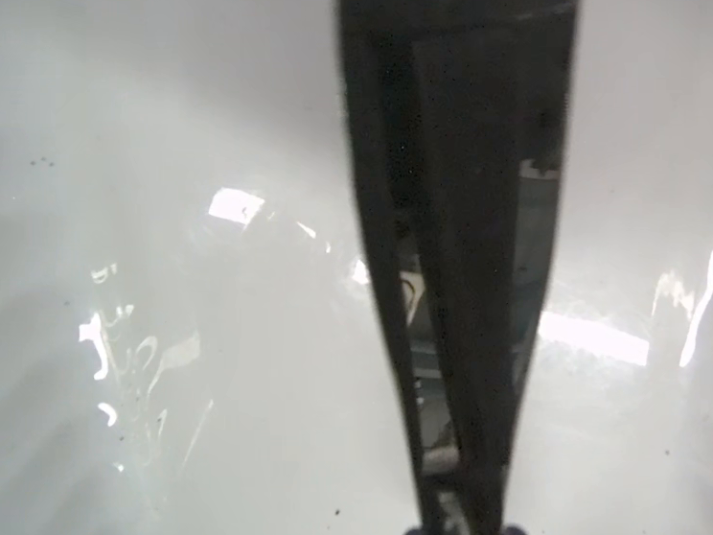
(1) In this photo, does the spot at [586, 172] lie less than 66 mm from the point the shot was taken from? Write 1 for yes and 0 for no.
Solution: 0
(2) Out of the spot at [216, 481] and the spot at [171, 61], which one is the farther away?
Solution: The spot at [216, 481]
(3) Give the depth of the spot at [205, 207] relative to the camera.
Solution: 136 mm
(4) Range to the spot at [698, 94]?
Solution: 109 mm
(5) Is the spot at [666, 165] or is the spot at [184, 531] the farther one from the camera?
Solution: The spot at [184, 531]
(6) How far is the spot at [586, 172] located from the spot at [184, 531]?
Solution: 131 mm
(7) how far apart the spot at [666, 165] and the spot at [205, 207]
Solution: 91 mm
